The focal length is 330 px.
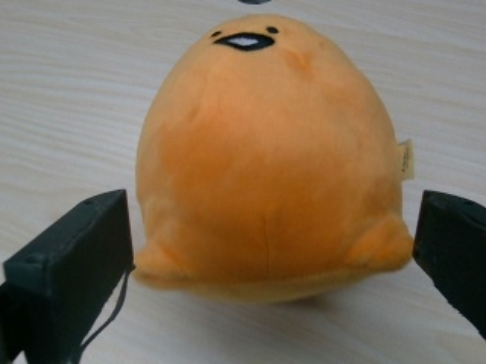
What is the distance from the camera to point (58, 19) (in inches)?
13.05

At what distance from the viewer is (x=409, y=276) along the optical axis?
18.8 cm

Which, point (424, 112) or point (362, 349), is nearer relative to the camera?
point (362, 349)

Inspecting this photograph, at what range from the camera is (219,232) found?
8.8cm

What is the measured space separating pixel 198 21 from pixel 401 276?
0.27 m

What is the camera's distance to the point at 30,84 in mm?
290

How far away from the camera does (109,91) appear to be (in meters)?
0.28

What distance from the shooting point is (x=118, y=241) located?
9.0 cm

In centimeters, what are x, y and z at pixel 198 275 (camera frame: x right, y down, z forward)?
(-1.3, 2.6, 9.3)

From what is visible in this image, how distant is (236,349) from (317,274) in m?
0.11

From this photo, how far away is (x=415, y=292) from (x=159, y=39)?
287mm

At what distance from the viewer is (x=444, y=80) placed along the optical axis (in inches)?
9.99

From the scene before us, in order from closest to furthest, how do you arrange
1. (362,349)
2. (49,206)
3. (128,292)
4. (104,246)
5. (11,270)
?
1. (11,270)
2. (104,246)
3. (362,349)
4. (128,292)
5. (49,206)

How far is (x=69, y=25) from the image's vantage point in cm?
32.5

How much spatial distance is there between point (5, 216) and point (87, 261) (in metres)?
0.20

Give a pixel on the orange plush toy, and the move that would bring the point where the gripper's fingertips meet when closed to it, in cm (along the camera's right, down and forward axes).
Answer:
(267, 152), offset (-0.3, -1.6, -3.0)

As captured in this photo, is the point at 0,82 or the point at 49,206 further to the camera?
the point at 0,82

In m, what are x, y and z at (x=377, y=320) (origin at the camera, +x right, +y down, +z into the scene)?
(0.073, 0.076, 0.179)
